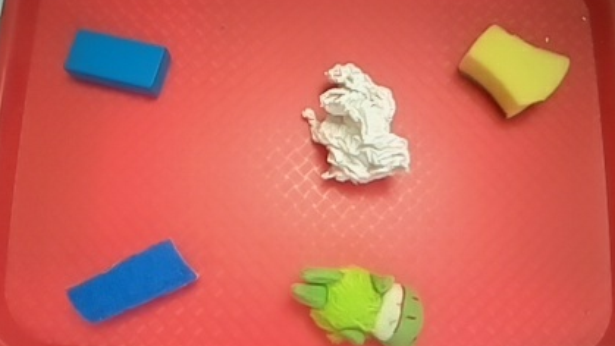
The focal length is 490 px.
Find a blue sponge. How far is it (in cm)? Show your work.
Location: (132, 282)
Opposite edges: (78, 311), (183, 259)
Size in pixels = √((183 − 78)² + (311 − 259)²) = 117 px
Actual size ≈ 6.9 cm
Depth = focal length × actual size / size in pixels = 490 × 6.9 / 117 = 28.9 cm
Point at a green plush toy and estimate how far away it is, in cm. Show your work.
Location: (360, 305)
Opposite edges: (294, 297), (423, 317)
Size in pixels = √((423 − 294)² + (317 − 297)²) = 131 px
Actual size ≈ 7.2 cm
Depth = focal length × actual size / size in pixels = 490 × 7.2 / 131 = 26.9 cm
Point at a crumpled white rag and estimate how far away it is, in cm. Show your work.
Location: (360, 123)
Opposite edges: (335, 65), (371, 181)
Size in pixels = √((371 − 335)² + (181 − 65)²) = 121 px
Actual size ≈ 7.5 cm
Depth = focal length × actual size / size in pixels = 490 × 7.5 / 121 = 30.4 cm
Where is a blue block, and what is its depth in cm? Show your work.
Location: (118, 60)
Opposite edges: (69, 52), (166, 74)
Size in pixels = √((166 − 69)² + (74 − 52)²) = 99 px
Actual size ≈ 6.3 cm
Depth = focal length × actual size / size in pixels = 490 × 6.3 / 99 = 31.2 cm
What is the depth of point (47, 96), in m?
0.301
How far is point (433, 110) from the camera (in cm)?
30.0
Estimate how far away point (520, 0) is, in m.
0.309
